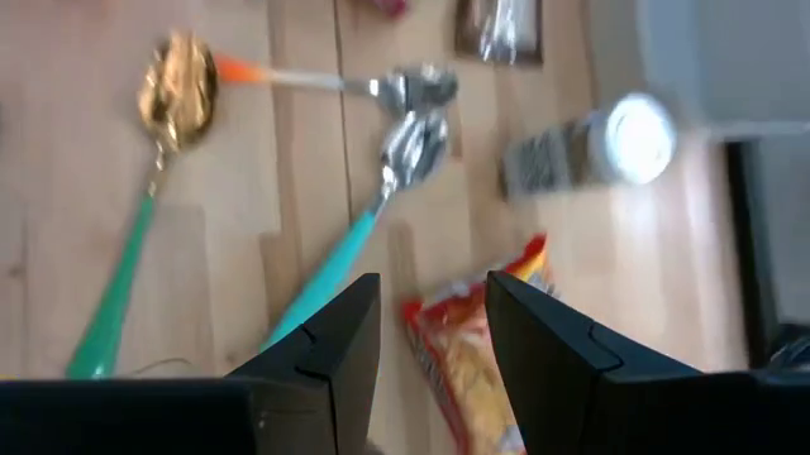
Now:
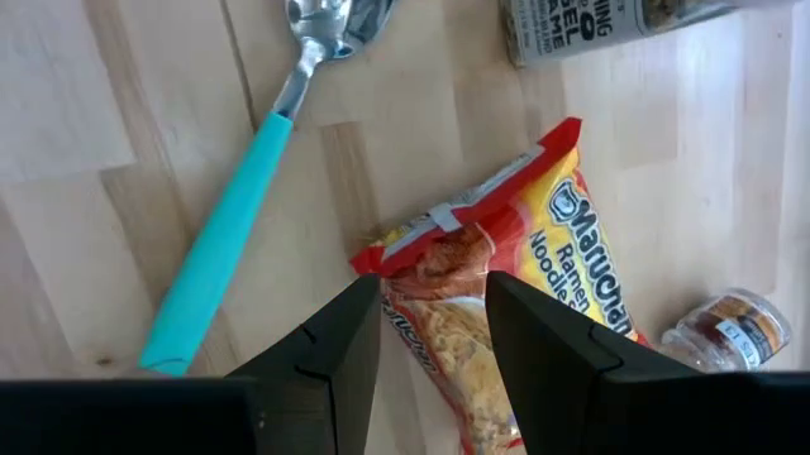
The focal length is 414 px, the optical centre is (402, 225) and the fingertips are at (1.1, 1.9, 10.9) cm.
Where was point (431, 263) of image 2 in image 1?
[451, 315]
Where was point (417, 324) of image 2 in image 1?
[438, 356]
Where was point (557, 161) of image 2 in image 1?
[532, 259]
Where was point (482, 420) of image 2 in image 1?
[480, 439]
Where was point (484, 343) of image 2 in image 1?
[484, 375]
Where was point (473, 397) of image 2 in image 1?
[475, 417]
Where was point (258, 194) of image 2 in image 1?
[350, 260]
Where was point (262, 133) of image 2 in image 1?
[356, 223]
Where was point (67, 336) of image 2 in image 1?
[215, 341]
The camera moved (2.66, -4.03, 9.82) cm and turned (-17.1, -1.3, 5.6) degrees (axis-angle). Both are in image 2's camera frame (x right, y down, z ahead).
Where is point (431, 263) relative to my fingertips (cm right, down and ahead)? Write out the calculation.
Match in image 1: (451, 315)
Lens distortion: small
Corrected for the turn = (451, 315) rotated by (17.1, 1.3, -5.6) degrees = (462, 185)
Disparity in y = 185 - 263 = -78 px
Pixels from centre = 185 - 225 = -40 px
Depth = (focal length * move down - pixels from centre * move ahead) / disparity = (414 * (-4.03) - (-40) * 9.82) / (-78) = (-1668.42 - (-392.8)) / (-78) = -1275.62 / (-78) = 16.4 cm
Right of the camera = (x - centre x) * depth / focal length = (431 - 402) * 16.4 / 414 = 1.1 cm
Down from the camera = (y - centre y) * depth / focal length = (263 - 225) * 16.4 / 414 = 1.5 cm
Offset = (right, down, depth) - fingertips = (1.1, 1.5, 16.4) - (1.1, 1.9, 10.9) = (0.0, -0.4, 5.5) cm
Would the fingertips close on that exact spot? no
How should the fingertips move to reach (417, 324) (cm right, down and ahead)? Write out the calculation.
Match in image 1: (438, 356)
Lens distortion: small
Corrected for the turn = (438, 356) rotated by (17.1, 1.3, -5.6) degrees = (452, 224)
Disparity in y = 224 - 324 = -100 px
Pixels from centre = 224 - 225 = -1 px
Depth = (focal length * move down - pixels from centre * move ahead) / disparity = (414 * (-4.03) - (-1) * 9.82) / (-100) = (-1668.42 - (-9.82)) / (-100) = -1658.6 / (-100) = 16.6 cm
Right of the camera = (x - centre x) * depth / focal length = (417 - 402) * 16.6 / 414 = 0.6 cm
Down from the camera = (y - centre y) * depth / focal length = (324 - 225) * 16.6 / 414 = 4.0 cm
Offset = (right, down, depth) - fingertips = (0.6, 4.0, 16.6) - (1.1, 1.9, 10.9) = (-0.5, 2.1, 5.7) cm
Would the fingertips close on that exact spot? no
